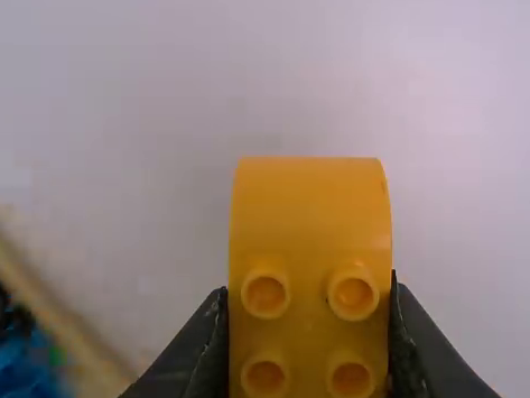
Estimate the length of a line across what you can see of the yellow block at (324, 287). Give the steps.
Actual size ≈ 3.0 cm
Edges: (229, 287), (389, 287)
Size in the image = 389 - 229 = 160 px
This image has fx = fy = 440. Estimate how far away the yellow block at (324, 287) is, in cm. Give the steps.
Depth = focal length * actual size / size in the image = 440 * 3.0 / 160 = 8.2 cm
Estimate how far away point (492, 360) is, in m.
0.165
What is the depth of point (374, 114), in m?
0.162
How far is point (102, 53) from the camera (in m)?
0.169
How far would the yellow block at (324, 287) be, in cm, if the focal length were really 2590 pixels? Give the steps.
Depth = focal length * actual size / size in the image = 2590 * 3.0 / 160 = 48.6 cm
